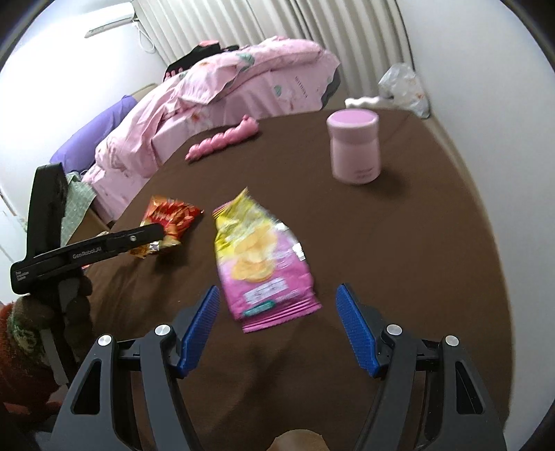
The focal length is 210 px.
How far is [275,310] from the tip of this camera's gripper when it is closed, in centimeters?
2.1

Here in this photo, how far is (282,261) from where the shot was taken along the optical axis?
15.1 centimetres

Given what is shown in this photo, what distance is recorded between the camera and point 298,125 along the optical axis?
0.342 m

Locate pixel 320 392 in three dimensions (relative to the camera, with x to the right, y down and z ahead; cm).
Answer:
(2.6, 9.6, 10.2)

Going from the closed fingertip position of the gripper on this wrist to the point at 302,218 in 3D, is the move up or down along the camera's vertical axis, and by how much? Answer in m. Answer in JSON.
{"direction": "up", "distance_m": 0.051}

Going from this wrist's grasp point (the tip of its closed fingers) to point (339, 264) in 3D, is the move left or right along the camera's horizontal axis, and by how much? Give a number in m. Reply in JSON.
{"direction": "right", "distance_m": 0.046}

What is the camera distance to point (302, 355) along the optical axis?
0.398ft

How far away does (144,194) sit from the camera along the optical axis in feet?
1.159

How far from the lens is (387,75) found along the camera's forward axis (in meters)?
1.169

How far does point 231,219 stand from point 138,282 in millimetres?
135

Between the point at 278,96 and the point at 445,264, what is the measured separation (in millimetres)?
576

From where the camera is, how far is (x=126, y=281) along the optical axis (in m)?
0.209

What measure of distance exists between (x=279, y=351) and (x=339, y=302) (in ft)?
0.183

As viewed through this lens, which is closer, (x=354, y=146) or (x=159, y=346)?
(x=159, y=346)

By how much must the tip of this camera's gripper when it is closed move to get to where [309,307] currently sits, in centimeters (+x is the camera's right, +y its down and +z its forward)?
(2.0, 1.4, 1.1)

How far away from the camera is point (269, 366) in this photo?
4.78 inches

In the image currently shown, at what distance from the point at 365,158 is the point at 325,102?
936mm

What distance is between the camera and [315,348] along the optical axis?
0.122 meters

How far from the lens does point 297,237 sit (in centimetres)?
18.6

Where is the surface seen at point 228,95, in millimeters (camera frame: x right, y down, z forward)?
(-118, -329, 427)

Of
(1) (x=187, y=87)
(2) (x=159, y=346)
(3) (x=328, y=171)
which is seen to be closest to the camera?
(2) (x=159, y=346)

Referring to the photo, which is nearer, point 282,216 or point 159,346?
point 159,346

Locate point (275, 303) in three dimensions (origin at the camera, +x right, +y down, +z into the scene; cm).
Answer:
(-0.1, 4.7, 14.0)

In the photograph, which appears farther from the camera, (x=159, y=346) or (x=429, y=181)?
(x=429, y=181)

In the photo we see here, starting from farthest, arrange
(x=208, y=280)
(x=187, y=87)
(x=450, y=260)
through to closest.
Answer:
(x=187, y=87), (x=208, y=280), (x=450, y=260)

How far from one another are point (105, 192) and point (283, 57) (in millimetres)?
1398

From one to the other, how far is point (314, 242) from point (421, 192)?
4.93 inches
